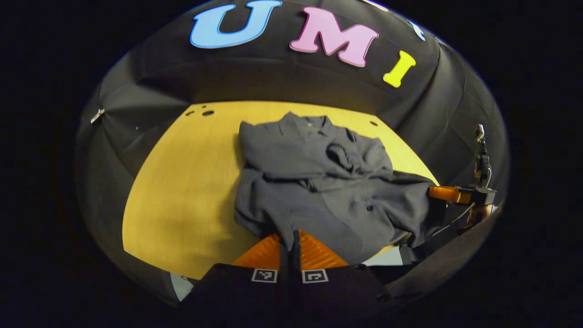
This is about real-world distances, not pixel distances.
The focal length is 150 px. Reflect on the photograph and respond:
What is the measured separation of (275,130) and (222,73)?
33.1cm

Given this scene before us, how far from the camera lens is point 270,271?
2.46 inches

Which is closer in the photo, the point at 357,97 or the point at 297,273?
the point at 297,273

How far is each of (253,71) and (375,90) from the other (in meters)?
0.575

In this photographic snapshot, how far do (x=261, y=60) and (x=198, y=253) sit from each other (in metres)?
0.624

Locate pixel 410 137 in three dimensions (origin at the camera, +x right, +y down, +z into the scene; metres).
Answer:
(0.752, -0.210, 0.667)

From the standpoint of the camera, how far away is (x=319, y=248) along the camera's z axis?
0.098 m

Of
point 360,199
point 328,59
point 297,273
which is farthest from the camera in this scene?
point 328,59

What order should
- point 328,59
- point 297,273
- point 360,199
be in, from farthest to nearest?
1. point 328,59
2. point 360,199
3. point 297,273

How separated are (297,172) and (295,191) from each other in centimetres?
4.3

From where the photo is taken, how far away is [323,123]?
0.554 metres

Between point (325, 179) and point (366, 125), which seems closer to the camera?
point (325, 179)

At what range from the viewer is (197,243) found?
7.70 inches

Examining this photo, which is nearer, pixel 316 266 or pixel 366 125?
pixel 316 266

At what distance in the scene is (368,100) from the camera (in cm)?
61.4

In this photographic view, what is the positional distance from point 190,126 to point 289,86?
437 millimetres

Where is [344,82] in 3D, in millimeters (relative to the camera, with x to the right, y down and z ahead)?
(232, -419, 501)

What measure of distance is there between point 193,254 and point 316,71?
0.713m

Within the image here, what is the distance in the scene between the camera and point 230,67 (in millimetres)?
362

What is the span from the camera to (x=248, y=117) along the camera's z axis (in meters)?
0.520

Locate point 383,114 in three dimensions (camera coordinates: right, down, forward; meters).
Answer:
(0.563, -0.367, 0.701)

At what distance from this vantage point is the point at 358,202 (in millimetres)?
286

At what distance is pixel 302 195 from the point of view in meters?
0.279
